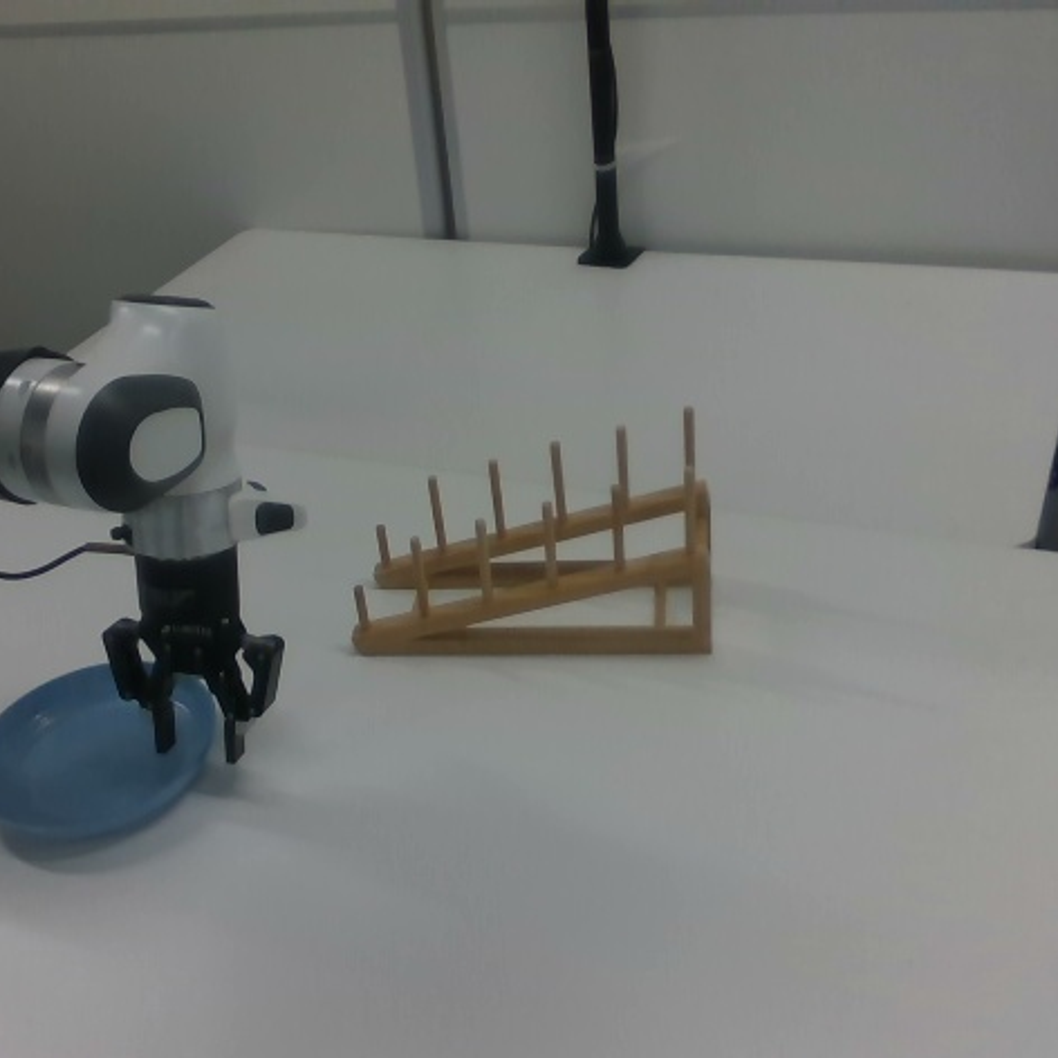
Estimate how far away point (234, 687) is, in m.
1.026
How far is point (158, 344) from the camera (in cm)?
89.5
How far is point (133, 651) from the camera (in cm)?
104.0
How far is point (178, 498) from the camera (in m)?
0.942
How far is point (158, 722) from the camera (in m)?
1.047
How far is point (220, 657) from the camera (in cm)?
100.9
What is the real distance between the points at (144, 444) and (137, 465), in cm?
1.4
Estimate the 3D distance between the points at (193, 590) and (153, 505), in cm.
7.1
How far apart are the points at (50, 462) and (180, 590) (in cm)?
16.1
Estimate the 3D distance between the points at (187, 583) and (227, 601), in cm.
3.8
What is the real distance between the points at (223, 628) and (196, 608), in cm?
3.2
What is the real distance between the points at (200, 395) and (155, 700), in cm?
25.4
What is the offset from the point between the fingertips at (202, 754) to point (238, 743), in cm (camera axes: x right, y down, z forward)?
3.1, -1.2, -2.3
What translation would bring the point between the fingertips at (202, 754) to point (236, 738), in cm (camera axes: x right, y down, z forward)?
2.9, -1.6, -2.3
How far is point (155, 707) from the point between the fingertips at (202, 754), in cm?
5.4
